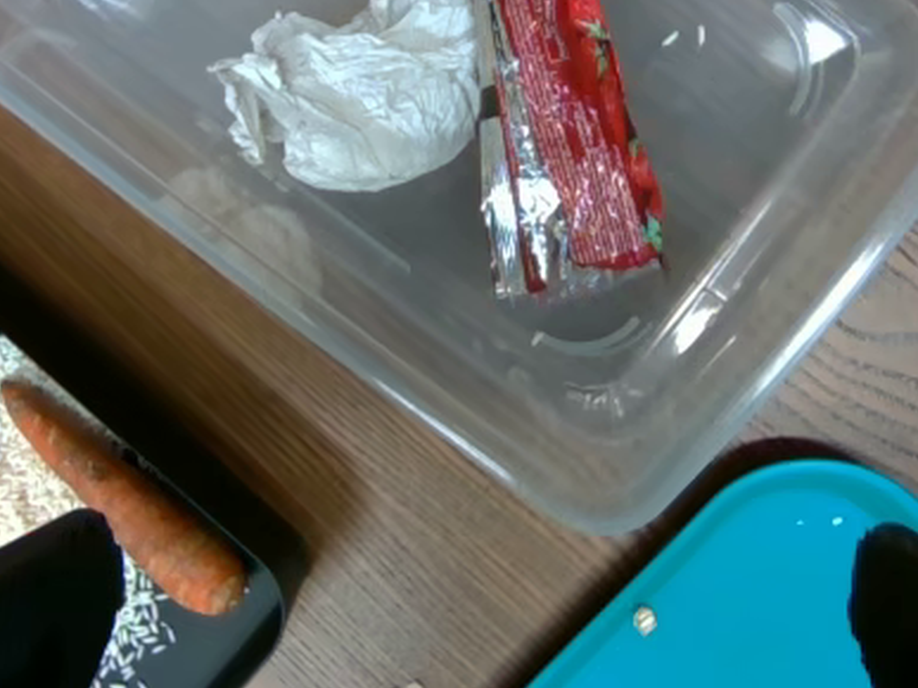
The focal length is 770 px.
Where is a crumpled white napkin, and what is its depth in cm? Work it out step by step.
Pixel: (349, 81)
Edges: (230, 136), (474, 52)
Size in the image = sqrt((474 - 230)^2 + (136 - 52)^2) = 258 px
Actual size ≈ 8.7 cm
Depth = focal length * actual size / size in the image = 770 * 8.7 / 258 = 26.0 cm
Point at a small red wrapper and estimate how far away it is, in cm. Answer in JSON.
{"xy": [561, 91], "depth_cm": 23.8}
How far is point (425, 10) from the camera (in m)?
0.25
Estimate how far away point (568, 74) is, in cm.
23.8
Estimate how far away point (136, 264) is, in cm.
31.6
